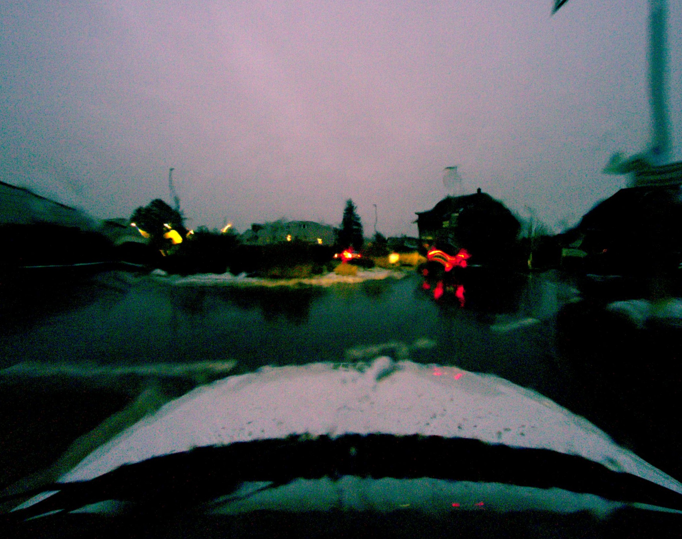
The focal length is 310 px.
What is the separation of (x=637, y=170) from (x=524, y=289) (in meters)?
22.2

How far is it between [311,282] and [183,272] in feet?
20.8

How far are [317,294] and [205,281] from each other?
4593mm

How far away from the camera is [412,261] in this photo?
105 feet

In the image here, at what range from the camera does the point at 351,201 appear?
257 feet

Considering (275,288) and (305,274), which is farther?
(305,274)

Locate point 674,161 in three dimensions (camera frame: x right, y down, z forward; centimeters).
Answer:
(451, -144, 395)

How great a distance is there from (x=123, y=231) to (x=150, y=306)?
97.3 feet

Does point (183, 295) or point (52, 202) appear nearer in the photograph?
point (183, 295)

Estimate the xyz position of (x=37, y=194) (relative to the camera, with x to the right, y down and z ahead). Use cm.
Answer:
(-2460, -609, 2585)

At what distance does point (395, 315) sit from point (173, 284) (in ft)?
28.9

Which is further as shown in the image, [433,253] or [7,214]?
[7,214]

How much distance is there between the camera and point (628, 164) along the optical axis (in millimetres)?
4281

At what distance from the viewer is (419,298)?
8.76 m

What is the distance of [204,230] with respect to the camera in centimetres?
1391

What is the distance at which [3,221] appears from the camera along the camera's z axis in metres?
24.5

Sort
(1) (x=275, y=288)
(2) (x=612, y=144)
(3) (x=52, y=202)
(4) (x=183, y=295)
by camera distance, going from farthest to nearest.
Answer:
(3) (x=52, y=202)
(4) (x=183, y=295)
(1) (x=275, y=288)
(2) (x=612, y=144)

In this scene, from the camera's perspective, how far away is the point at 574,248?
17.2 metres

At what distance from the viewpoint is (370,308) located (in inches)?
293

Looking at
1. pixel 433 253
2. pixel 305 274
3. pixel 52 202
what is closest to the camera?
pixel 305 274

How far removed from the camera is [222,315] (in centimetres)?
671

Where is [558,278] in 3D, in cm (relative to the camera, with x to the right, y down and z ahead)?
(1247, 49, 1751)

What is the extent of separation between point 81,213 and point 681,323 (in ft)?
123
